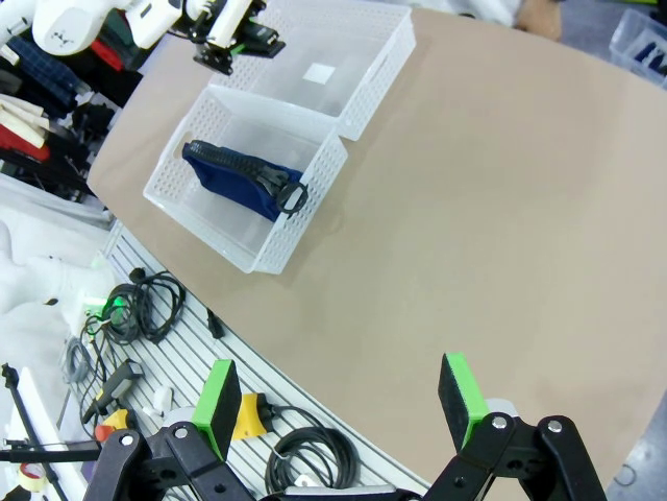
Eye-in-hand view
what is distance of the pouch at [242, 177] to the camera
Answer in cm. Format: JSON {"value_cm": 50.4}
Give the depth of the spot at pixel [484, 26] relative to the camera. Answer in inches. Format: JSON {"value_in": 18.6}
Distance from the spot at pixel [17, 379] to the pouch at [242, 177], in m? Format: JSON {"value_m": 1.100}
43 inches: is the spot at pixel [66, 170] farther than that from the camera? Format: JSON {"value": true}
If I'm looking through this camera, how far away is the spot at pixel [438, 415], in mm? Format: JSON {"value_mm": 388}
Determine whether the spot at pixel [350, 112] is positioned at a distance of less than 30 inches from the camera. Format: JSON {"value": true}
